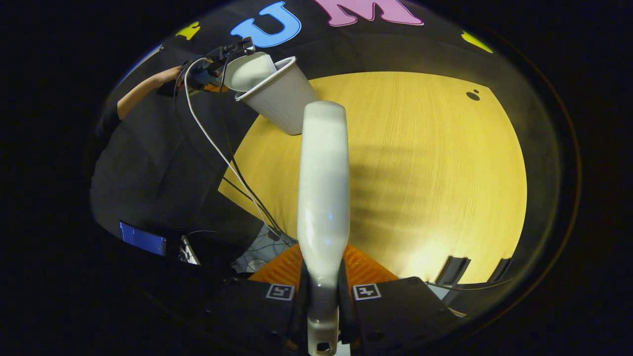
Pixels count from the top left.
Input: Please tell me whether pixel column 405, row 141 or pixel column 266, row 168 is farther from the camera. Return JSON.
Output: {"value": "pixel column 266, row 168"}
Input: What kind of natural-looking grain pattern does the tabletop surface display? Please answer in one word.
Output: Wood
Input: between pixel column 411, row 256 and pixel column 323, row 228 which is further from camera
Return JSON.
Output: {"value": "pixel column 411, row 256"}
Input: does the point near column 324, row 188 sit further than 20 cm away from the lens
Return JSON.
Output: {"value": false}
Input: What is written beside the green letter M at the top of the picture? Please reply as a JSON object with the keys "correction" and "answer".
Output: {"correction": "The letter M is pink, not green.", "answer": "A blue letter U is beside it."}
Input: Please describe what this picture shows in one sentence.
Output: A wide-angle view from a gripper shows a long, pale, rounded object held upright in front of a wooden tabletop, with a white bin near the table's edge, a person's arm at the left and large colourful letters at the top.
